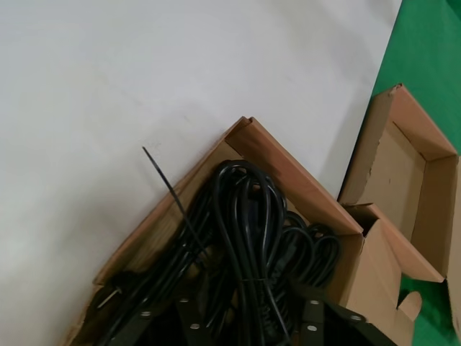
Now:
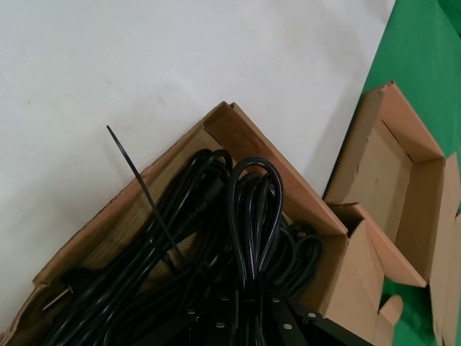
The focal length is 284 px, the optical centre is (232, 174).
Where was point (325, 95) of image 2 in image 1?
[336, 101]
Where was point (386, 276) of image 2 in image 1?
[403, 273]
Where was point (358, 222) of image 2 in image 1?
[373, 221]
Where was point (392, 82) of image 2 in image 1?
[401, 84]
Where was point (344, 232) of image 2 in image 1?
[360, 231]
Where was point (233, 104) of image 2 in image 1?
[252, 118]
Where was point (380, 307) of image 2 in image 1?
[399, 303]
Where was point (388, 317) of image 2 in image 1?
[407, 313]
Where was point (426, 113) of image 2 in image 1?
[437, 111]
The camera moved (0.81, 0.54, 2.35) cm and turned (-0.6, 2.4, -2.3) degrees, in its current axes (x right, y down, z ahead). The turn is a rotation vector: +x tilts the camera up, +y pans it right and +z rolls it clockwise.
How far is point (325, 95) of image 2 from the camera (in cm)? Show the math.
Match in image 1: (336, 101)
Lens distortion: small
Without the rotation = (336, 101) rotated by (0.6, -2.4, 2.3) degrees = (326, 103)
Shift in y = 103 - 95 = 8 px, too small to triangulate
Depth ~ 40.6 cm
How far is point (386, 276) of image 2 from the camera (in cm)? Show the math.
Match in image 1: (403, 273)
Lens distortion: small
Without the rotation = (403, 273) rotated by (0.6, -2.4, 2.3) degrees = (383, 274)
Shift in x = 383 - 386 = -3 px, too small to triangulate
Depth ~ 40.1 cm
